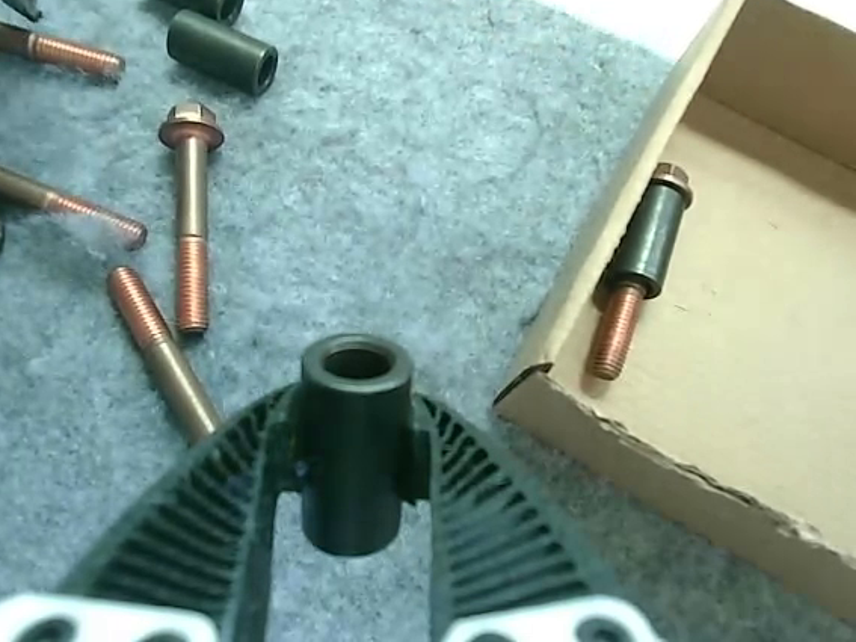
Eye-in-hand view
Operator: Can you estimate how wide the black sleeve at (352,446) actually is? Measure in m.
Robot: 0.020 meters
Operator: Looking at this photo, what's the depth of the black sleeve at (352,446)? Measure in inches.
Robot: 4.4 inches
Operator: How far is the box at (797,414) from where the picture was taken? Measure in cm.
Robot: 21.3 centimeters
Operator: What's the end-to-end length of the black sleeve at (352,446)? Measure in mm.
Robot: 38 millimeters
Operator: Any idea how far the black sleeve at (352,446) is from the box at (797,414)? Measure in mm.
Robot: 169 millimeters
